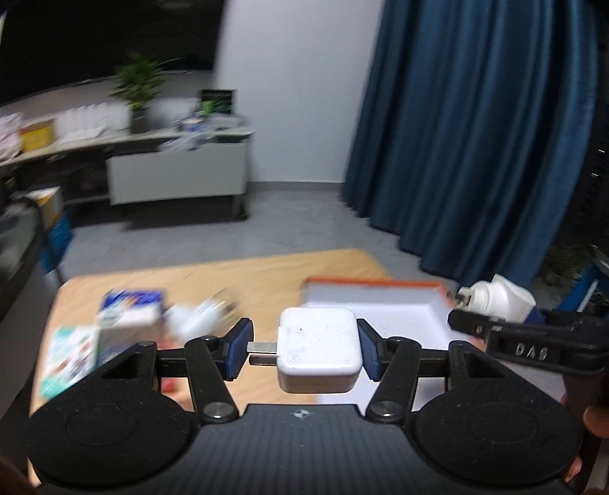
**Which object, the spot at 141,388 or the spot at 235,166, has more distance to the camera?**
the spot at 235,166

**Which object, the spot at 177,224 or the spot at 304,209, has more distance to the camera?**
the spot at 304,209

**Distance of the spot at 86,214 from camera < 0.9 m?**
no

**What's the depth to the spot at 262,50? Roughly is fine.**
1.2 m

**Tell me how far into the scene the spot at 227,72 sits, measured from the camera. Roughly is fine.**
1.2 m

**Distance of the spot at 304,209 relative to the spot at 86,214? Roughly is fine.**
1.2 m

